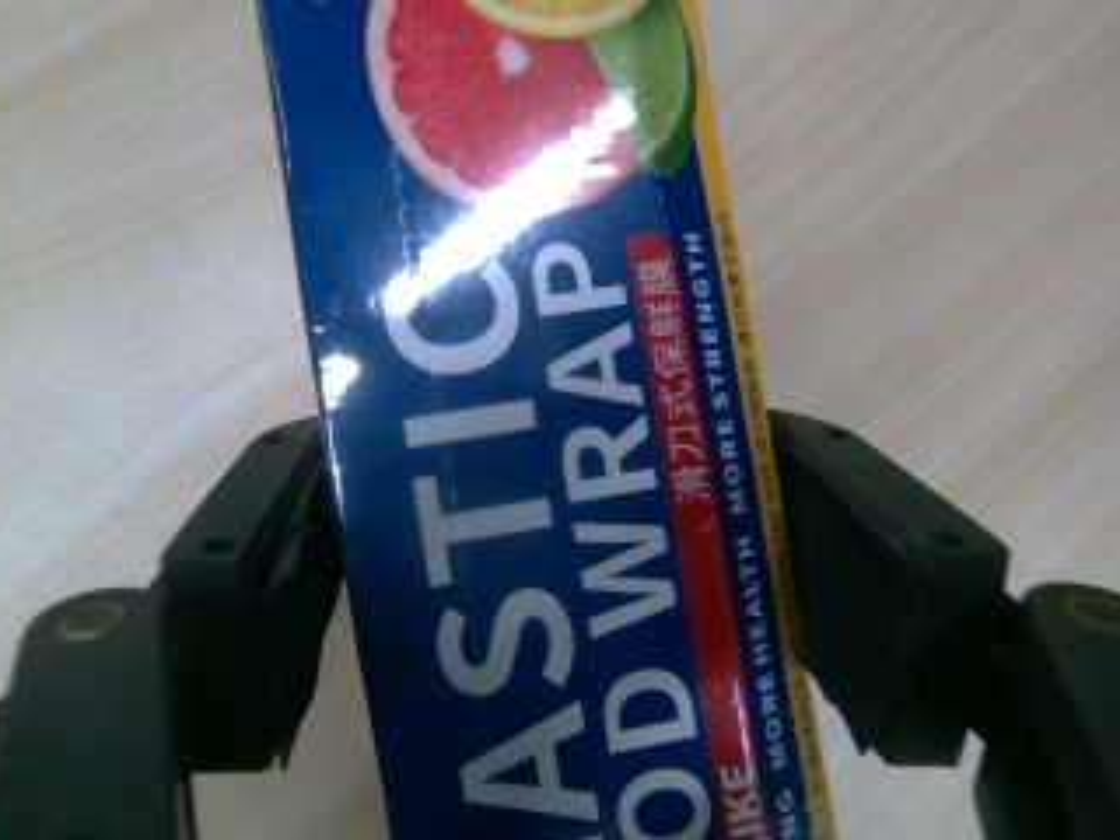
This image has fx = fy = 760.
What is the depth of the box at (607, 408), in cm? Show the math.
Actual span ~ 4.1 cm
Edge pixels: (330, 453), (758, 384)
Span in pixels = sqrt((758 - 330)**2 + (453 - 384)**2) = 434 px
Distance from the camera = focal length * actual span / span in pixels = 760 * 4.1 / 434 = 7.2 cm
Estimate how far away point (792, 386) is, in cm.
14.5
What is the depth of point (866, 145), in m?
0.149
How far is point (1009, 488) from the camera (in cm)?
15.3
